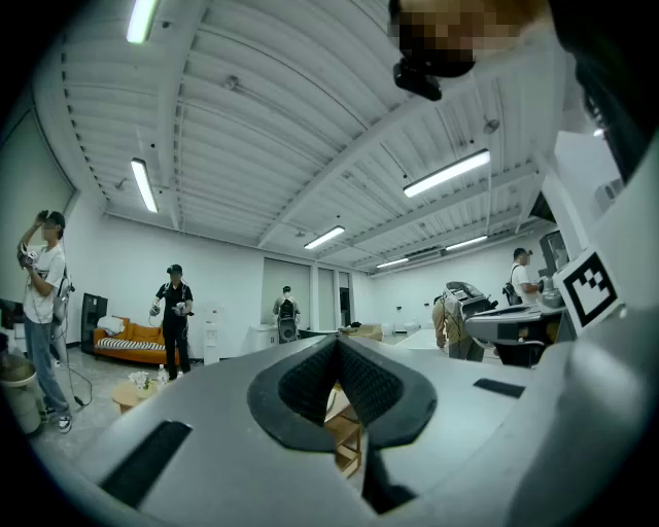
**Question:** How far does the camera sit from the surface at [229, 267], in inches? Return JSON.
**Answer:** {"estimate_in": 121}

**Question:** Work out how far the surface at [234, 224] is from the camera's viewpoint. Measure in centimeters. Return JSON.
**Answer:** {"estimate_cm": 284}

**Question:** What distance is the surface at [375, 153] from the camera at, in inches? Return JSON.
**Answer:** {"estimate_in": 62}

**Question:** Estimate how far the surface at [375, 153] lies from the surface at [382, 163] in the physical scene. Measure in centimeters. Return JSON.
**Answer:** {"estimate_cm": 17}

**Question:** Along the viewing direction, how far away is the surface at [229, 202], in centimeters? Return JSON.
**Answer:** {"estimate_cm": 219}

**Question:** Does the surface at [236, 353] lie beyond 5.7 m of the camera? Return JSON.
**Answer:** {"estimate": false}

